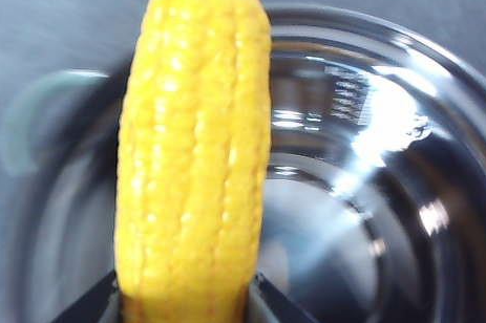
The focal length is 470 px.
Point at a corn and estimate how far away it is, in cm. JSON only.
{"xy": [194, 134], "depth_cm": 10.6}
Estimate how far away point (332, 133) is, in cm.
29.3
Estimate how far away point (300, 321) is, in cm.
9.0
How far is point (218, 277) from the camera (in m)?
0.111
